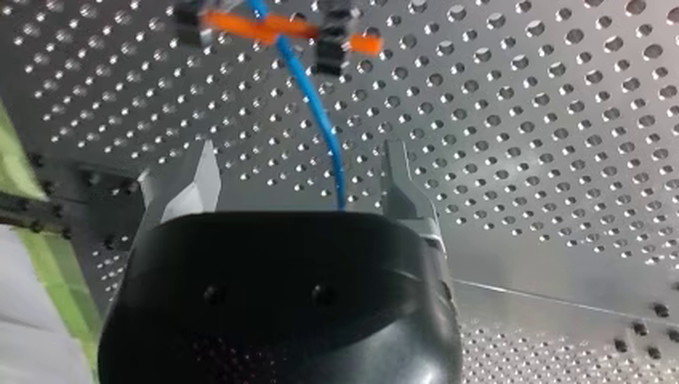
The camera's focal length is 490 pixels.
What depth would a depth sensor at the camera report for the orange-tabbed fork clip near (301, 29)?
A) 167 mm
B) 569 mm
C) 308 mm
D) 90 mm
D
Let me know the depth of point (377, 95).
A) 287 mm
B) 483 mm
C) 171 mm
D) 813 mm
A
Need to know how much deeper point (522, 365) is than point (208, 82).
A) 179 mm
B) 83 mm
A
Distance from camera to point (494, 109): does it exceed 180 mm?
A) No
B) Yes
B
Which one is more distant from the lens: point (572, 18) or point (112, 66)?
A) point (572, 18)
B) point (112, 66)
B
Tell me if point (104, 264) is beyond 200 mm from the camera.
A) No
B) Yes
B
